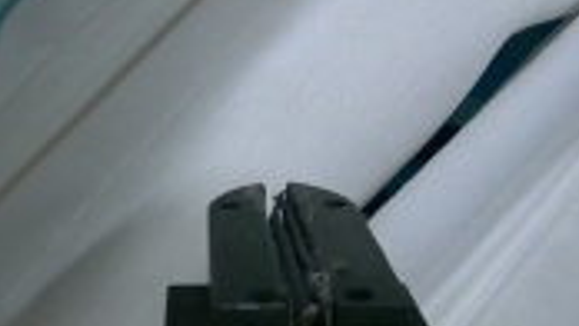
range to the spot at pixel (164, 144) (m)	0.16
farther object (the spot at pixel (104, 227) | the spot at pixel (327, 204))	spot at pixel (104, 227)
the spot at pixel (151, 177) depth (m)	0.16
